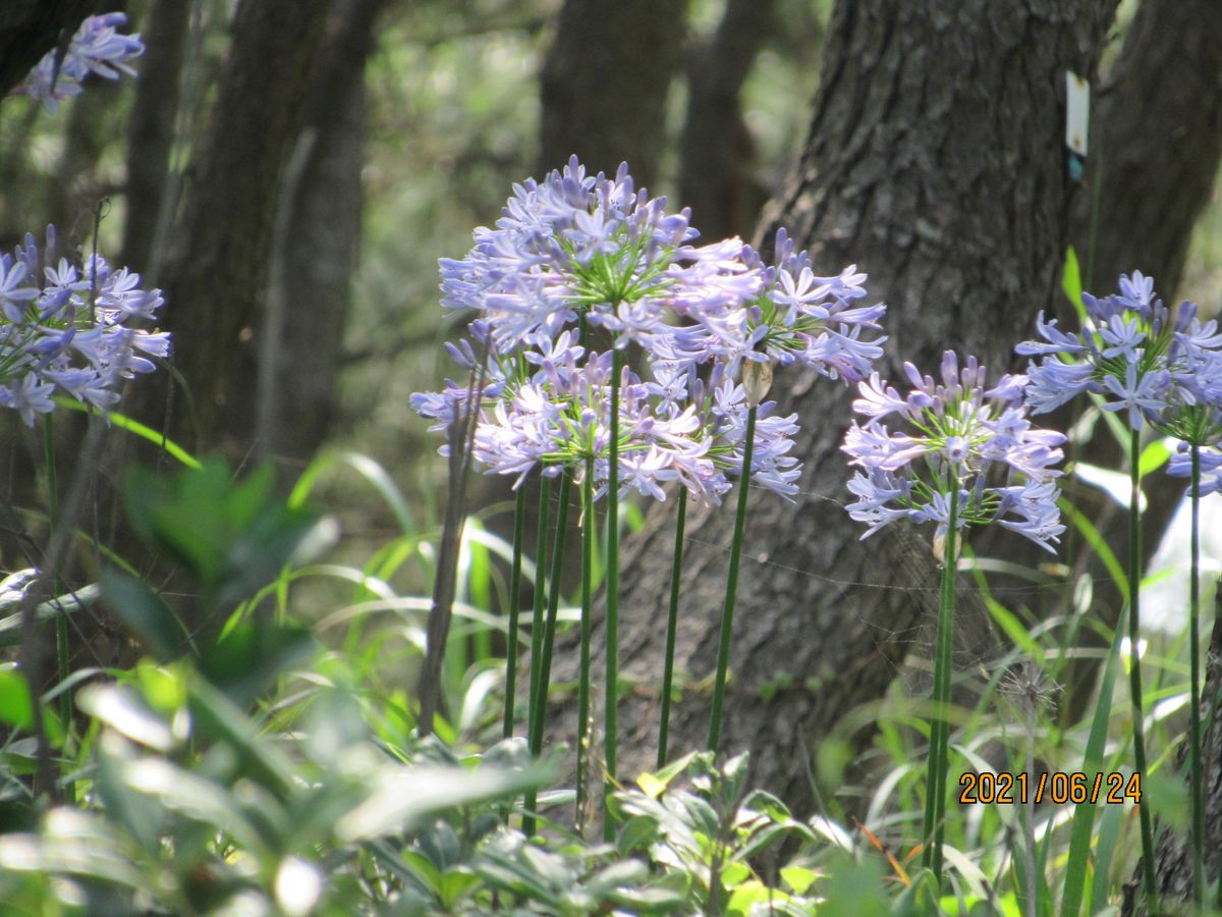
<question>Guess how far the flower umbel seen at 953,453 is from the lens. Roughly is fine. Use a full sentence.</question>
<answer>The flower umbel seen at 953,453 has a depth from the camera of 4 feet.</answer>
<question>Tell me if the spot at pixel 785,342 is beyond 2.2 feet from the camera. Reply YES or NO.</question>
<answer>YES</answer>
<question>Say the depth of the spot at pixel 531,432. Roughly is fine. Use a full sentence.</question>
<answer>From where the picture was taken, the spot at pixel 531,432 is about 4 feet away.</answer>
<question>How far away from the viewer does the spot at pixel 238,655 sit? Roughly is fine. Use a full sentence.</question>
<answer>In camera coordinates, the spot at pixel 238,655 has a depth of 3 feet.</answer>
